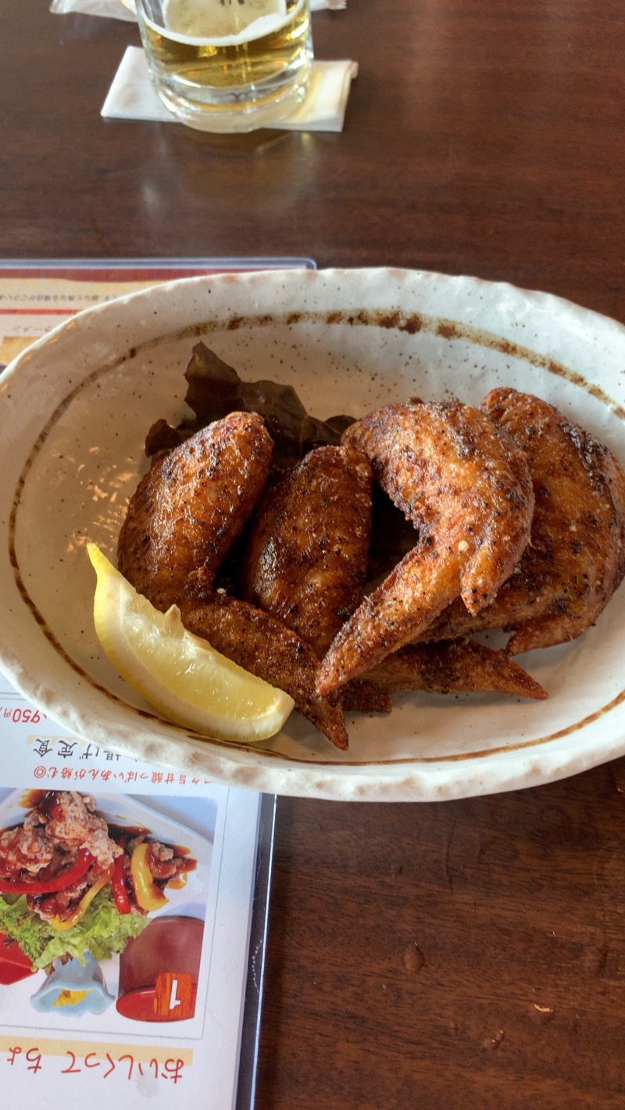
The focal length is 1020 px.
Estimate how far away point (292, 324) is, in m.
0.348
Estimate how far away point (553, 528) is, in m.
0.292
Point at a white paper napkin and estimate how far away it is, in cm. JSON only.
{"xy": [303, 118], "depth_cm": 48.5}
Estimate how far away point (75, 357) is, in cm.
33.1
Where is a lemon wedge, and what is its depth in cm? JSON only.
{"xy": [180, 664], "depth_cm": 27.0}
